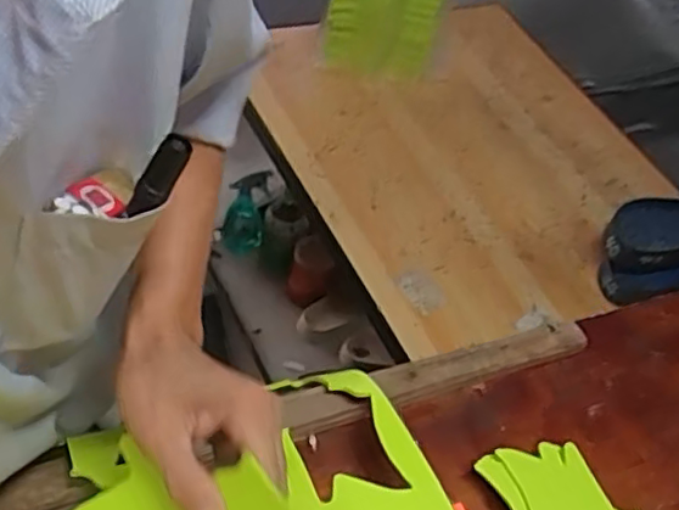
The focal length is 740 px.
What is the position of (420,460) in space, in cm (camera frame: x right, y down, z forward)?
(5.8, 14.8, 51.8)

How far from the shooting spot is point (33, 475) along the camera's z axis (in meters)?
0.467

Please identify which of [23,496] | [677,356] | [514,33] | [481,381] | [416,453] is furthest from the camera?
[514,33]

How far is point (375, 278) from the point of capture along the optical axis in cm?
101.8

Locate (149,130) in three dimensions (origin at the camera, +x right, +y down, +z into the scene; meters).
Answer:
(-0.088, -0.055, 0.348)

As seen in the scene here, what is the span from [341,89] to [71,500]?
932 millimetres

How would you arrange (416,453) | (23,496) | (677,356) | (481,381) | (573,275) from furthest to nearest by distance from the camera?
(573,275) > (677,356) > (481,381) > (416,453) > (23,496)

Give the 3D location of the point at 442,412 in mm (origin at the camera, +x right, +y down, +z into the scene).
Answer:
(85, 132, 610)

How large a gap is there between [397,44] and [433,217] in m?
0.360

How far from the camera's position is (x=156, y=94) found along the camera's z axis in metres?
0.339

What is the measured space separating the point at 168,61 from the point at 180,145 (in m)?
0.035

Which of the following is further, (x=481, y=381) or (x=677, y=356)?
(x=677, y=356)

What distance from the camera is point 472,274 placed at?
3.480 ft

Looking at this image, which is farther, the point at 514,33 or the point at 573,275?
the point at 514,33

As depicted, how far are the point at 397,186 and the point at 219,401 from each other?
790 millimetres

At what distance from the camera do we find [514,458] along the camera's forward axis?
56.3cm

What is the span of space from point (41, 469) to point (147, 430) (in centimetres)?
14.6

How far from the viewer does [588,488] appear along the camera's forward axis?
0.559 metres

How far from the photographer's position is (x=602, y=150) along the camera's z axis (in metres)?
1.319

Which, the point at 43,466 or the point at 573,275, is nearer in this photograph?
the point at 43,466

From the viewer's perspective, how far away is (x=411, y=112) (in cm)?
130.8

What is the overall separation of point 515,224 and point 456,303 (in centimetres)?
23.0

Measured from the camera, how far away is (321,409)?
0.565 m
